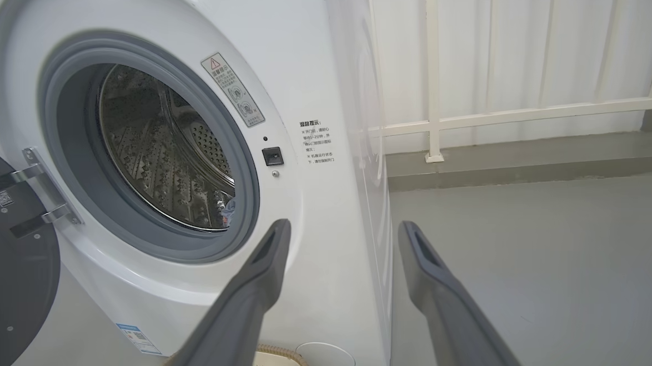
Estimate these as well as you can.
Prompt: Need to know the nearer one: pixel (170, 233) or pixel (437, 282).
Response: pixel (437, 282)

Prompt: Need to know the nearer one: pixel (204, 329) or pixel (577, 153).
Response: pixel (204, 329)

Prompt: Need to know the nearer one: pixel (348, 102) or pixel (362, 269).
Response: pixel (348, 102)

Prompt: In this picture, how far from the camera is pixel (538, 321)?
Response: 49.7 cm

